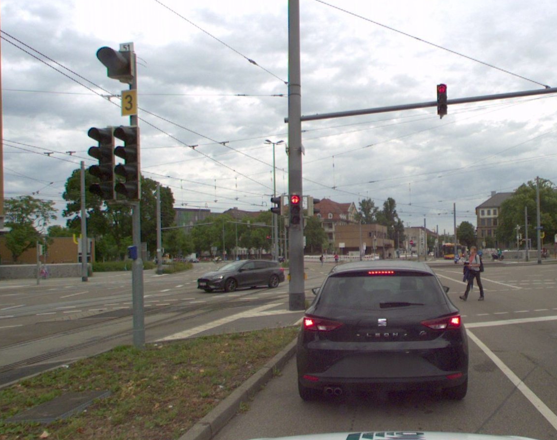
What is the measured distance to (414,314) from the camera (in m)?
4.21

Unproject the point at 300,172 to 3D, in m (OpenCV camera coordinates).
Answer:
(0.76, -1.29, 13.58)

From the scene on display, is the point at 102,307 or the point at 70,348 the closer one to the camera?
the point at 70,348

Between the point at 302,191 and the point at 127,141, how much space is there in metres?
6.49

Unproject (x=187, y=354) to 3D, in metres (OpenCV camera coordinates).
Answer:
(-1.22, 1.92, 7.16)

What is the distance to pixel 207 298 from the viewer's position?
19560 millimetres

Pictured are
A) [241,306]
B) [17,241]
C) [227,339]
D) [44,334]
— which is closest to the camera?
[227,339]

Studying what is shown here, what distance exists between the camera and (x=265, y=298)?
60.9ft

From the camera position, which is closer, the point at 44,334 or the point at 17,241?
the point at 44,334

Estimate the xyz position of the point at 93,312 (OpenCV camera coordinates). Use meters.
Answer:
(-5.20, 2.75, 15.37)

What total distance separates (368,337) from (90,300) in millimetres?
19131

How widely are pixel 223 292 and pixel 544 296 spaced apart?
14.1m

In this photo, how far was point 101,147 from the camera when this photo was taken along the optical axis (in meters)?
8.07

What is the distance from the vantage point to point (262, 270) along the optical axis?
958 inches

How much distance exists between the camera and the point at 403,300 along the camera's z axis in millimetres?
4280

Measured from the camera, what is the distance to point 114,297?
885 inches

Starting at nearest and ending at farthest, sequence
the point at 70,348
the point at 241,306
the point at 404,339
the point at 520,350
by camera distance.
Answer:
the point at 404,339
the point at 520,350
the point at 70,348
the point at 241,306

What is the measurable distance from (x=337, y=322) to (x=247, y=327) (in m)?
5.99

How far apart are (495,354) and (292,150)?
8553 mm

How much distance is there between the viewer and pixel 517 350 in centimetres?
659

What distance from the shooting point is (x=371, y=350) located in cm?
418

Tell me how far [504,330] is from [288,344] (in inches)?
170
